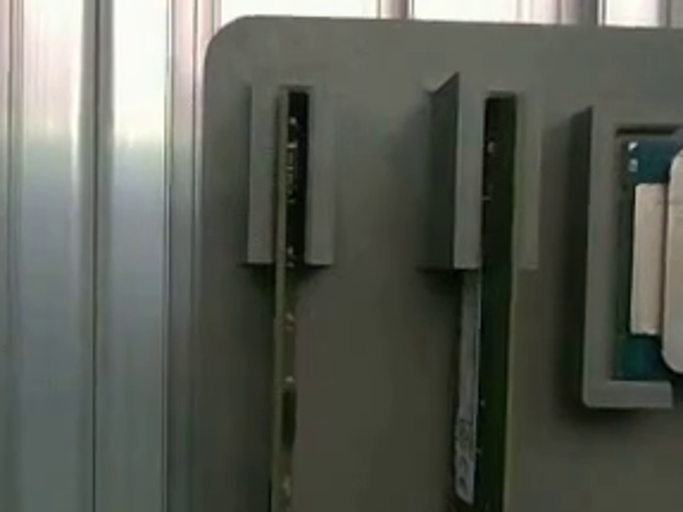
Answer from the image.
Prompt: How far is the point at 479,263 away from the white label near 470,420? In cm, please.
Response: Around 3.1 centimeters

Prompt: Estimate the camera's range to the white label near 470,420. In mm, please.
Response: Around 178 millimeters

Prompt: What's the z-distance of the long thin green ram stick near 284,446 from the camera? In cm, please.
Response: Around 17.0 centimeters

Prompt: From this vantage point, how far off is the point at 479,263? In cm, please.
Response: Around 17.0 centimeters

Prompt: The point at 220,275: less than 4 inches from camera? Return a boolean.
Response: False

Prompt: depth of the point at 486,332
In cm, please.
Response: Around 17.2 centimeters

